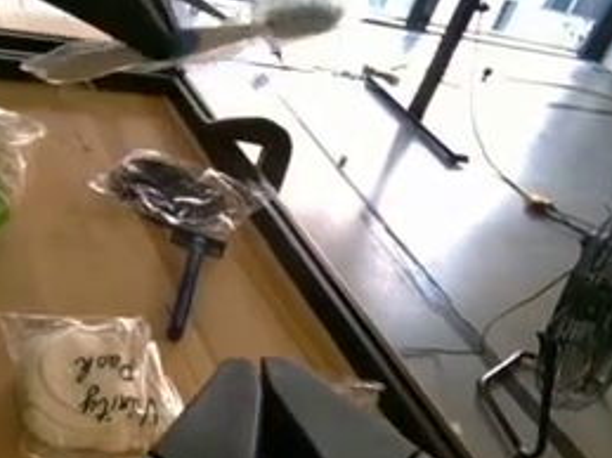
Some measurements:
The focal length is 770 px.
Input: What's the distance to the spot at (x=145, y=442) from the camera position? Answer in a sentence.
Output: From where the picture was taken, the spot at (x=145, y=442) is about 36 cm away.
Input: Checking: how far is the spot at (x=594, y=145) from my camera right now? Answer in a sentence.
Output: The range from the camera to the spot at (x=594, y=145) is 411 cm.
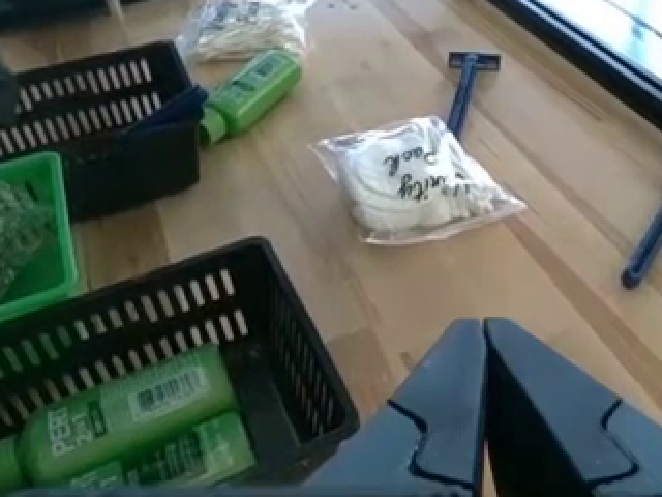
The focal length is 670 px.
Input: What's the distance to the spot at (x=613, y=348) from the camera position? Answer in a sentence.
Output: From where the picture was taken, the spot at (x=613, y=348) is about 30 cm away.
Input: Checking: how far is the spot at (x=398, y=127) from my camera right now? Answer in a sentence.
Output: The range from the camera to the spot at (x=398, y=127) is 41 cm.
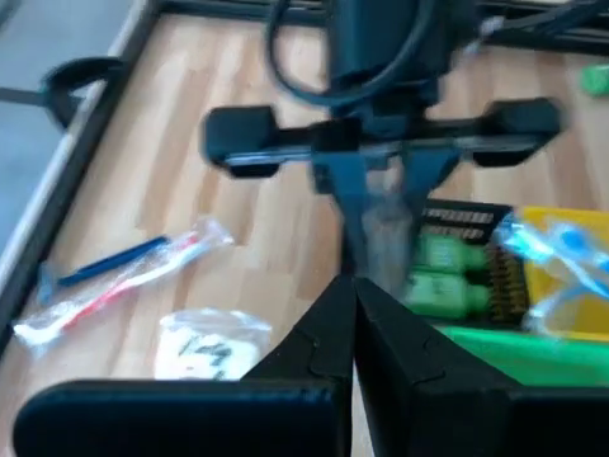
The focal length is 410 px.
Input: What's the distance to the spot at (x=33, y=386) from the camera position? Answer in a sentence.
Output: From where the picture was taken, the spot at (x=33, y=386) is about 34 cm away.
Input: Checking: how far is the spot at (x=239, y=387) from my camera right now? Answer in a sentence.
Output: The range from the camera to the spot at (x=239, y=387) is 4 cm.
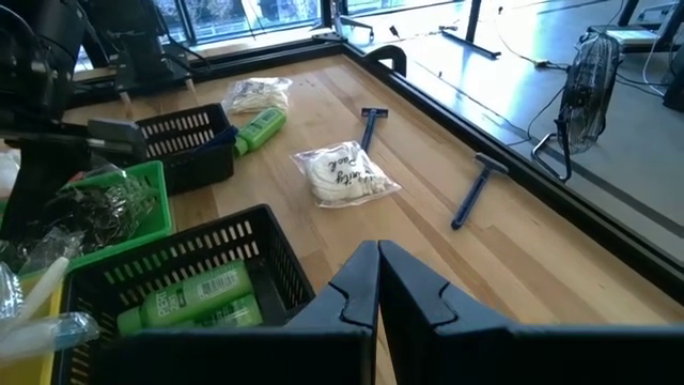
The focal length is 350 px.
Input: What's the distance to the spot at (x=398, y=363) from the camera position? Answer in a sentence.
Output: From where the picture was taken, the spot at (x=398, y=363) is about 8 cm away.
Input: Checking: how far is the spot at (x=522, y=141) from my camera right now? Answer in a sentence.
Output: The range from the camera to the spot at (x=522, y=141) is 194 cm.
